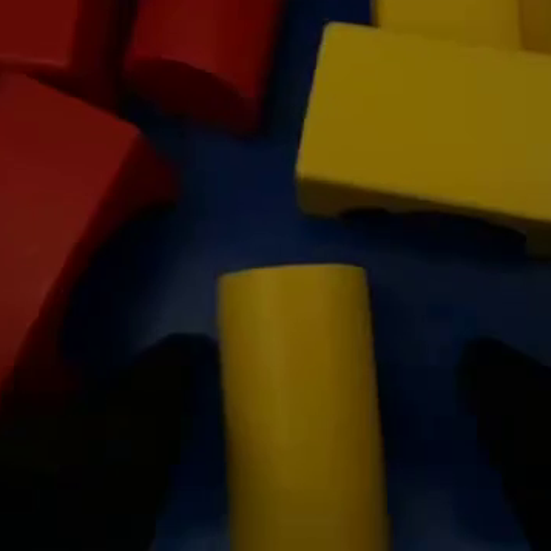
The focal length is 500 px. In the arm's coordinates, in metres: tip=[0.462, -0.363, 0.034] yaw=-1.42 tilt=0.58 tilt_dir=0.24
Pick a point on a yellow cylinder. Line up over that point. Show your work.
Yellow cylinder: at (300, 400)
Where the gripper would land: (332, 360)
Error right in the image ~ -0.006 m
Error up in the image ~ -0.008 m
Image right, in the arm's axes = (cos(yaw), sin(yaw)) = (cos(-1.42), sin(-1.42)) = (0.150, -0.989)
Image up, in the arm's axes = (-sin(yaw), cos(yaw)) = (0.989, 0.150)
Move = error right * image right + error up * image up = -0.006 * (0.150, -0.989) + (-0.008) * (0.989, 0.150) = (-0.009, 0.005) m
Target = tip + move = (0.462, -0.363) + (-0.009, 0.005) = (0.453, -0.358) m
Distance to move = sqrt((-0.009)**2 + 0.005**2) = 0.010 m
Lined up before moving (within 0.02 m)? 0.010 < 0.02, so yes
